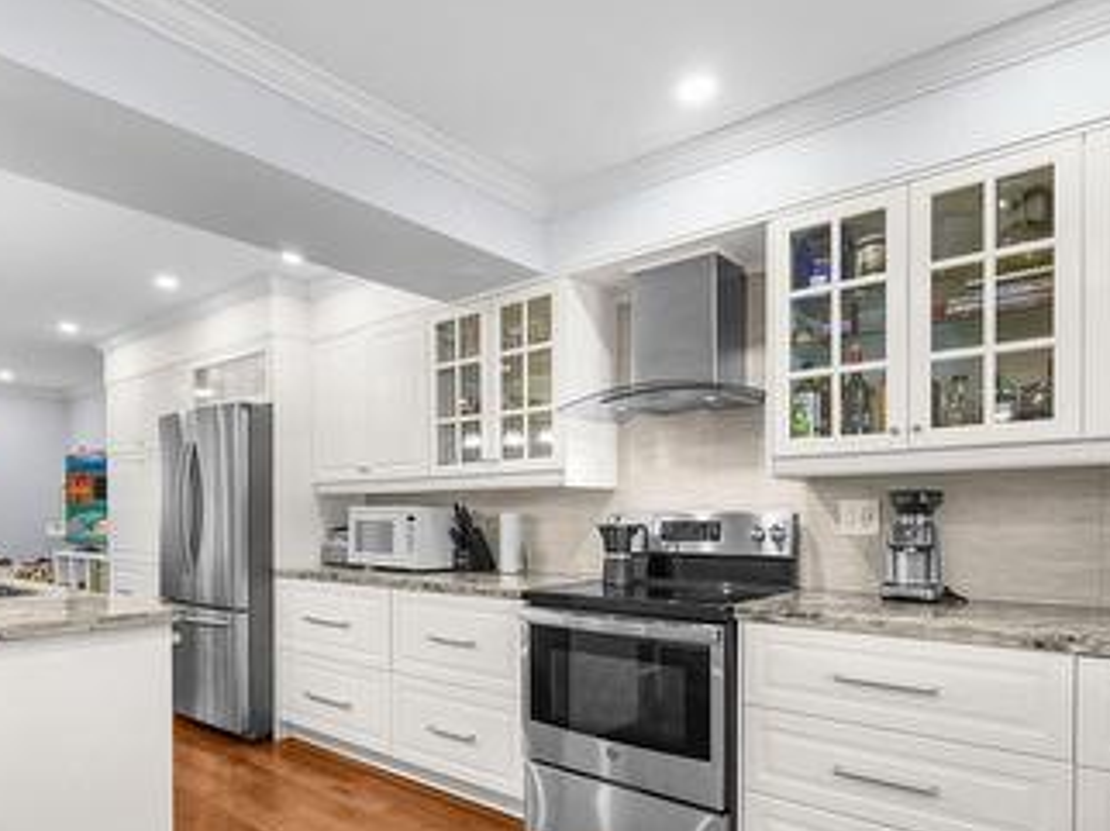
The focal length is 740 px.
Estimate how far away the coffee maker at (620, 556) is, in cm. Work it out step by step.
Edges: (620, 518), (620, 587)
True size ≈ 26.8 cm
Size in pixels = 587 − 518 = 69 px
Distance = focal length × true size / size in pixels = 740 × 26.8 / 69 = 287.4 cm
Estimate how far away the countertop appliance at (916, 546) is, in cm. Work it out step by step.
Edges: (913, 488), (913, 602)
True size ≈ 35.6 cm
Size in pixels = 602 − 488 = 114 px
Distance = focal length × true size / size in pixels = 740 × 35.6 / 114 = 231.1 cm
